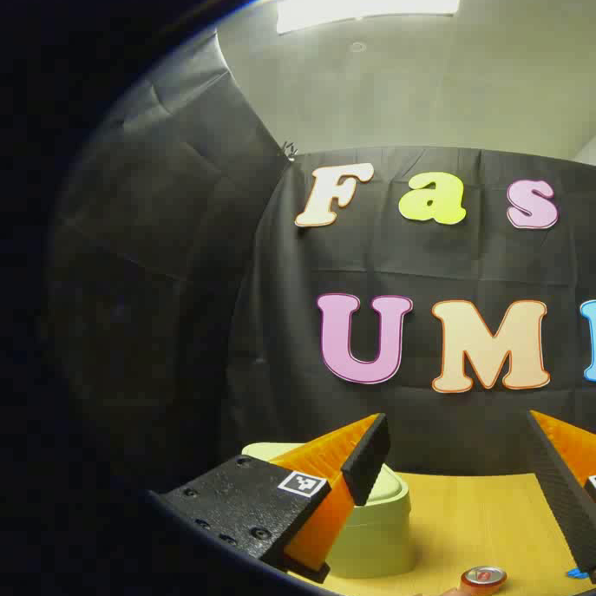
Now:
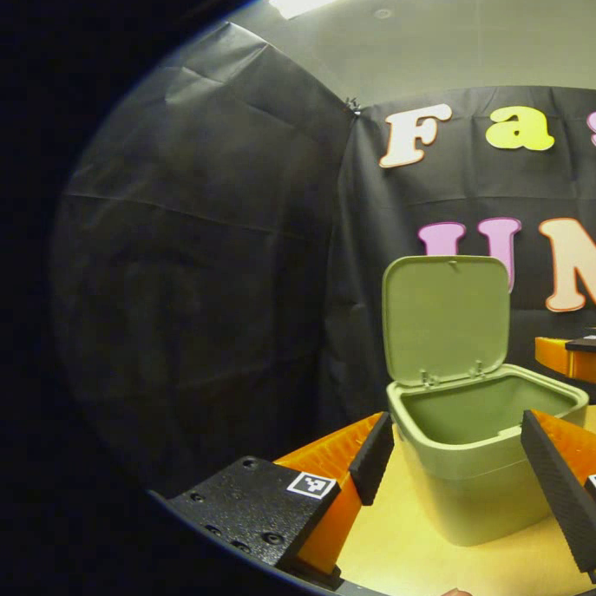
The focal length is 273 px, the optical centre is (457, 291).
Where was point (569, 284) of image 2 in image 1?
[457, 367]
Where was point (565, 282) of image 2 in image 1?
[452, 365]
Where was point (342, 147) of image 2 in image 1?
[266, 197]
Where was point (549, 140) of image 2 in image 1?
[461, 214]
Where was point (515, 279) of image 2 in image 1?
[402, 359]
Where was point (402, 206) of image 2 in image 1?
[307, 271]
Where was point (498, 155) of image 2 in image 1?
[405, 227]
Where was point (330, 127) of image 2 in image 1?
[259, 174]
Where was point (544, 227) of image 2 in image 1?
[437, 309]
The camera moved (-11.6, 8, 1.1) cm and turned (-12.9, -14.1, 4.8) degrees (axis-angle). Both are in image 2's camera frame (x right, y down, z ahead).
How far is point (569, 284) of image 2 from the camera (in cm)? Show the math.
Match in image 1: (457, 367)
Lens distortion: too large to triangulate
Depth ≈ 68.0 cm
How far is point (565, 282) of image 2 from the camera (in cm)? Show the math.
Match in image 1: (452, 365)
Lens distortion: too large to triangulate
Depth ≈ 68.3 cm
